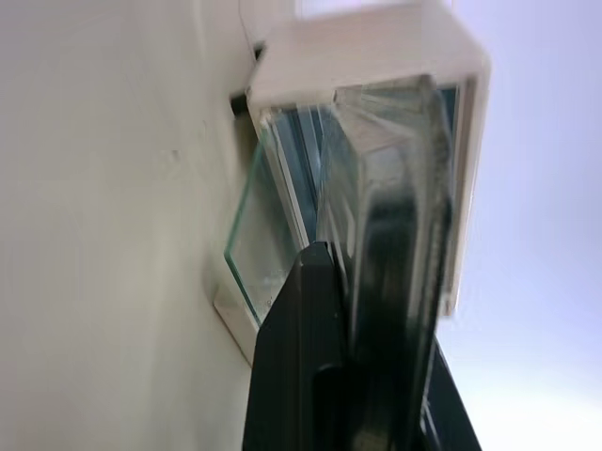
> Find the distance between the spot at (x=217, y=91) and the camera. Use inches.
~9.4 in
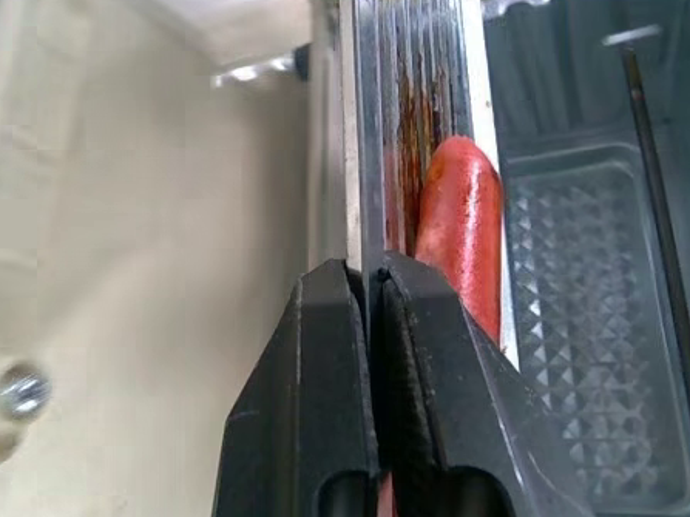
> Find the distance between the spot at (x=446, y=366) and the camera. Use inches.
~2.6 in
